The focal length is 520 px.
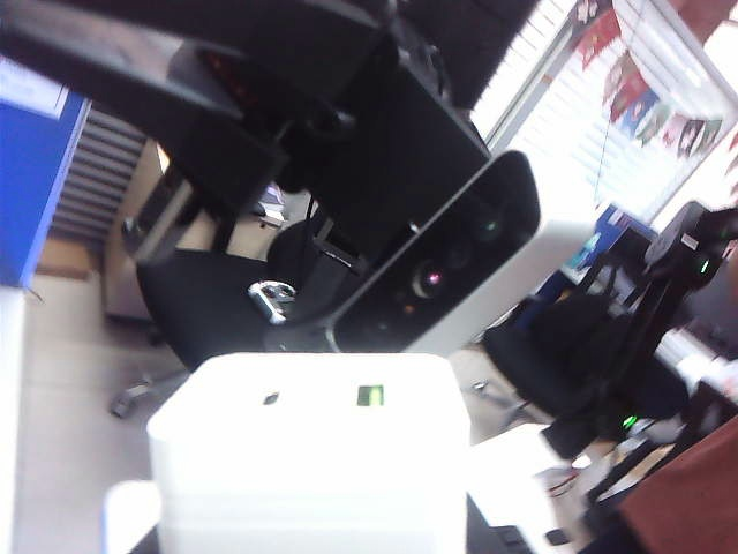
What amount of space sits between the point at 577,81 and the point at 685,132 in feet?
2.786

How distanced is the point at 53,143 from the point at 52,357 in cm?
112.1

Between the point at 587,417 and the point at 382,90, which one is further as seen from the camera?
the point at 587,417

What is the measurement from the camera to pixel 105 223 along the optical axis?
1844mm

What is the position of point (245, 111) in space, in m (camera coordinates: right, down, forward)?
(-0.034, -0.042, 0.132)

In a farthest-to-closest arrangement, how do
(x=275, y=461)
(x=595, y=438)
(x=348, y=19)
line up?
(x=595, y=438), (x=348, y=19), (x=275, y=461)

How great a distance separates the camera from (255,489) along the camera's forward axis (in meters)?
0.073

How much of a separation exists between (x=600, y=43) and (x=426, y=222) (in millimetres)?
2515

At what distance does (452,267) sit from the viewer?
128 millimetres

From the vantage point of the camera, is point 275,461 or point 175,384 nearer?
point 275,461

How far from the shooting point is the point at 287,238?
1.655 metres

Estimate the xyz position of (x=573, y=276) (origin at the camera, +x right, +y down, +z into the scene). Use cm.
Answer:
(111.9, -1.3, 301.4)

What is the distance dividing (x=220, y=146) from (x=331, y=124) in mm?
30

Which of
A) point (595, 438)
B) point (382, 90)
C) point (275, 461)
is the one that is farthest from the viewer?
point (595, 438)

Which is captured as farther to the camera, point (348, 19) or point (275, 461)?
point (348, 19)

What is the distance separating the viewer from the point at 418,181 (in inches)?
5.97

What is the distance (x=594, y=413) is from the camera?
2.725ft

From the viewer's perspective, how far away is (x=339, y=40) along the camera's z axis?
12.3cm

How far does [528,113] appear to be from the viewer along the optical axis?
7.634 feet

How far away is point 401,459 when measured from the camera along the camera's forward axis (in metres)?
0.072

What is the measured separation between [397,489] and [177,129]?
0.091 meters

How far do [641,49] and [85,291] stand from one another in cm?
249.3

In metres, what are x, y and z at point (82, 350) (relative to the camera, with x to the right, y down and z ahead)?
(-0.890, 0.215, 1.581)
